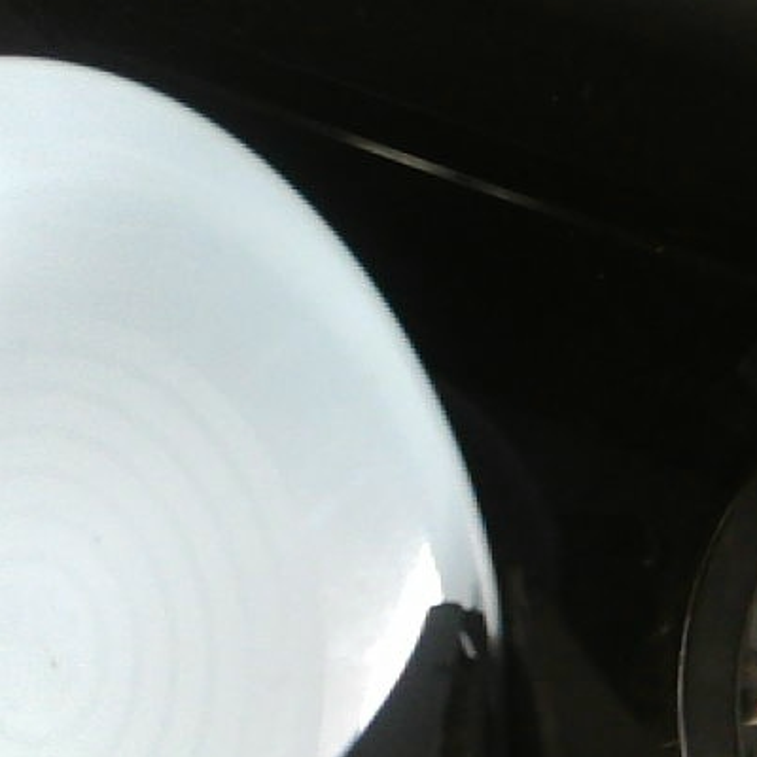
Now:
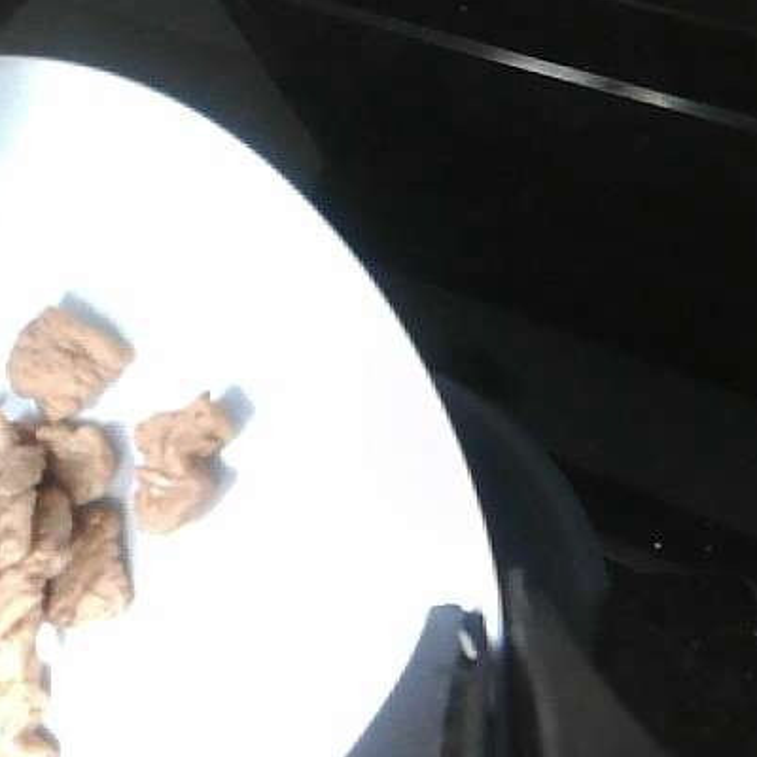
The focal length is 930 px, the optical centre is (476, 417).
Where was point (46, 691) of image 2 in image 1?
out of view
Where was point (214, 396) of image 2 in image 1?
out of view
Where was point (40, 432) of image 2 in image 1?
out of view
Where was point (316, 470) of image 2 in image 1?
out of view
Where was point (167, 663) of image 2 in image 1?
out of view
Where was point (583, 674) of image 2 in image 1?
on the gripper
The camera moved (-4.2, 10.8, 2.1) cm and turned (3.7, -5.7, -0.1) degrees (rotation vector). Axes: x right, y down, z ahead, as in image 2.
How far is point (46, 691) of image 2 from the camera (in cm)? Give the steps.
Same point in image 1: out of view, so can't triangulate
Estimated depth ≈ 16.1 cm
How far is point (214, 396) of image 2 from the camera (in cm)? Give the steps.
Same point in image 1: out of view, so can't triangulate
Estimated depth ≈ 15.1 cm
